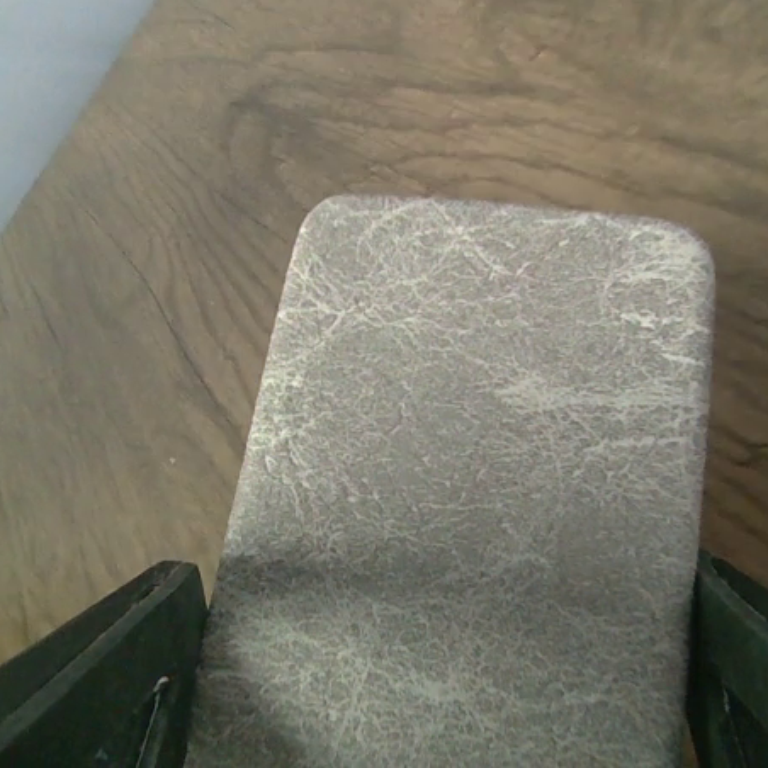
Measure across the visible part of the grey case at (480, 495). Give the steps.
Actual span ~ 6.3 cm
Endpoints: (240, 477), (699, 513)
Span in the image = sqrt((699 - 240)**2 + (513 - 477)**2) = 460 px
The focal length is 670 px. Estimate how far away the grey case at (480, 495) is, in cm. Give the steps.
Distance from the camera = focal length * actual span / span in the image = 670 * 6.3 / 460 = 9.2 cm
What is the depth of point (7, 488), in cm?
34.1
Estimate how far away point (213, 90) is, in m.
0.36
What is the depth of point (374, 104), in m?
0.27
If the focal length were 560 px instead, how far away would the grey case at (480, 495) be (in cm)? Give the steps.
Distance from the camera = focal length * actual span / span in the image = 560 * 6.3 / 460 = 7.7 cm
